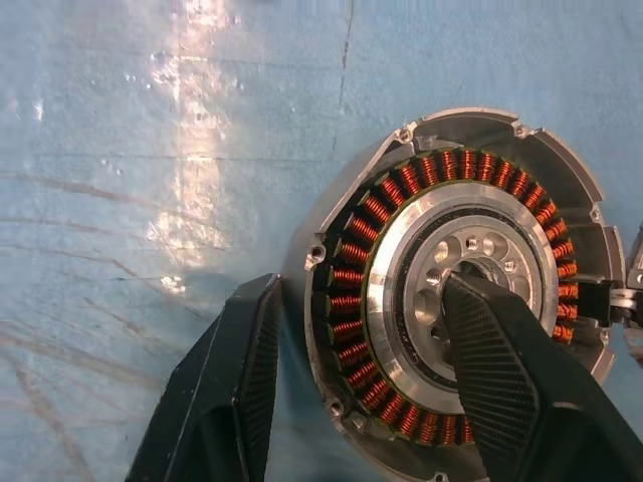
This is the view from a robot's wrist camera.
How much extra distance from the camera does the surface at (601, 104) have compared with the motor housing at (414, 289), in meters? The surface at (601, 104) is farther by 0.071 m.
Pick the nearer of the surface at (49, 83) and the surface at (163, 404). That would be the surface at (163, 404).
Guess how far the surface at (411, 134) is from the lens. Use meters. That's 0.108 m.
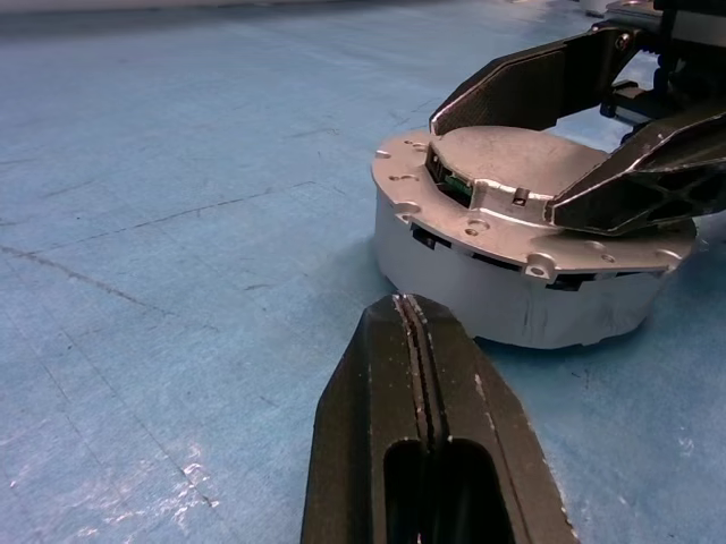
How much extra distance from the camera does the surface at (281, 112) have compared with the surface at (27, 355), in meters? The surface at (281, 112) is farther by 0.161 m.
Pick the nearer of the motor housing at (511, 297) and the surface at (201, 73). That would be the motor housing at (511, 297).
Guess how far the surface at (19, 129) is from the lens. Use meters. That's 0.236 m.
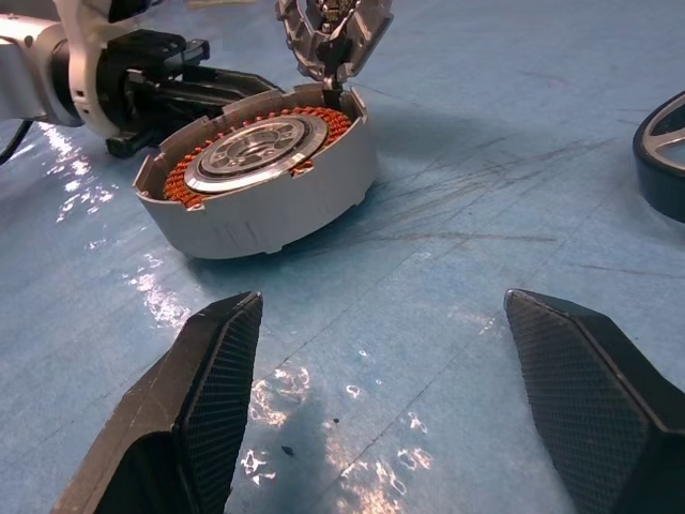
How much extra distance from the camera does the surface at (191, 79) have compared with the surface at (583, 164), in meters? The surface at (191, 79) is farther by 0.087 m.
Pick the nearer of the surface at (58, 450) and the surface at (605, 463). That would be the surface at (605, 463).
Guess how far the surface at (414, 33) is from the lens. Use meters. That's 0.315 m.
